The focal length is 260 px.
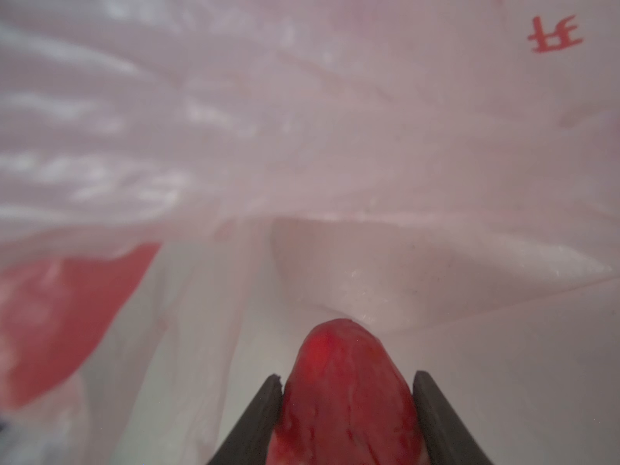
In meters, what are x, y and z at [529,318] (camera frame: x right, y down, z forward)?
(0.132, 0.049, 0.148)

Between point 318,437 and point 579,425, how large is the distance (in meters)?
0.15

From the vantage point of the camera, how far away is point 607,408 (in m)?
0.12

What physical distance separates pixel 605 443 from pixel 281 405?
170mm

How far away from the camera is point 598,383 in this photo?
5.03 inches

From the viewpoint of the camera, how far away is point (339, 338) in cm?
9.1

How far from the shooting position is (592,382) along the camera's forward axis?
0.13 m

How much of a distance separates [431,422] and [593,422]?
0.13 meters

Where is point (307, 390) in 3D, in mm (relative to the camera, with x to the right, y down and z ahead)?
(-1, 47, 82)

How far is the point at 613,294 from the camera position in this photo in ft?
0.44

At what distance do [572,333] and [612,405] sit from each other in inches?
1.34

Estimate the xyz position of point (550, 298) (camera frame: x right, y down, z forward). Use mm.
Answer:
(144, 37, 146)

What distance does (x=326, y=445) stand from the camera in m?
0.07

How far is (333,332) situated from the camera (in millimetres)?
94

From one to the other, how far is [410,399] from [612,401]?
0.14 metres

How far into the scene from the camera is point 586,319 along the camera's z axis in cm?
13.7

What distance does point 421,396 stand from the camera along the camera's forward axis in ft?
0.26
